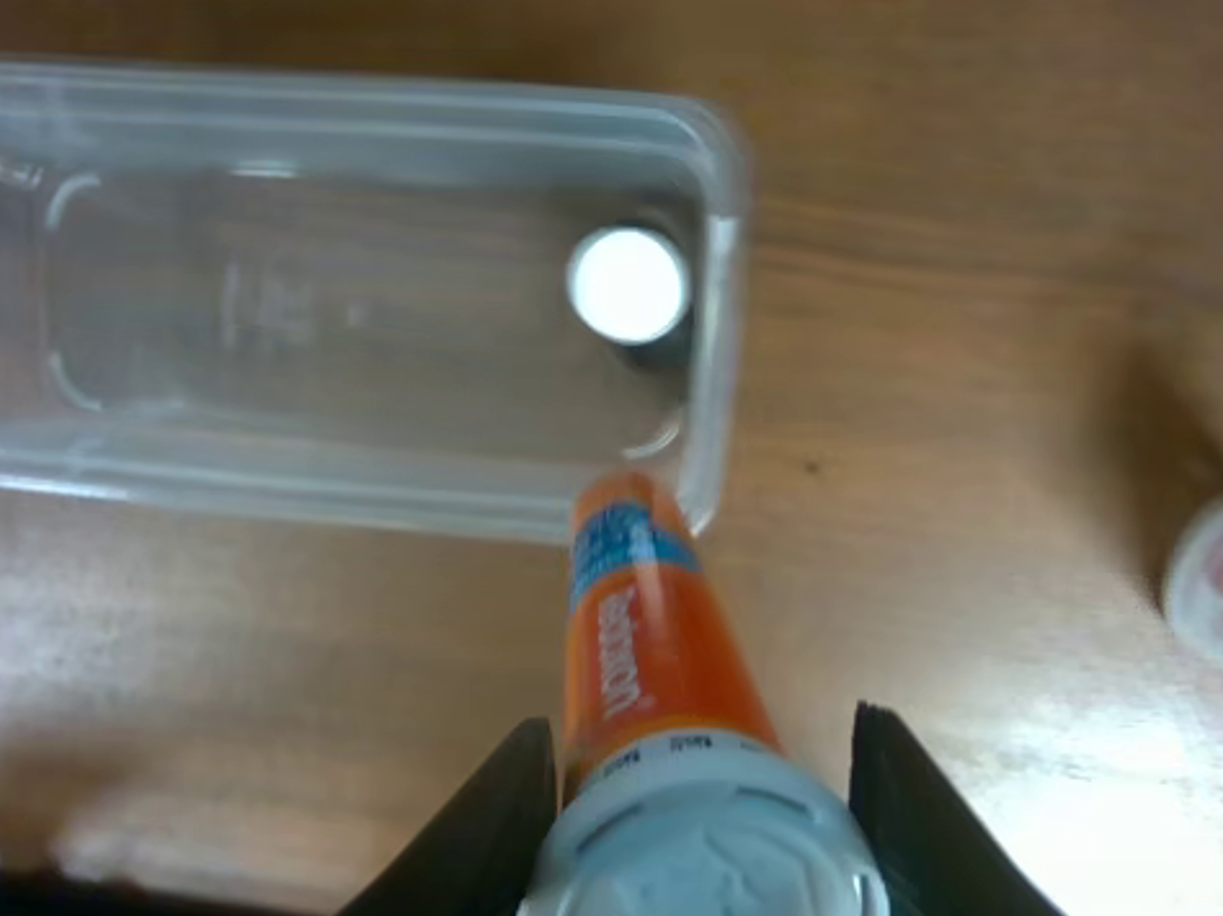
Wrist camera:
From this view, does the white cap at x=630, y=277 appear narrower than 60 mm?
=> Yep
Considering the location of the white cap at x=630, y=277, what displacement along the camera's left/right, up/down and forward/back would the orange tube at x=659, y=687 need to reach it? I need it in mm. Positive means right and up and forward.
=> -10, 75, 137
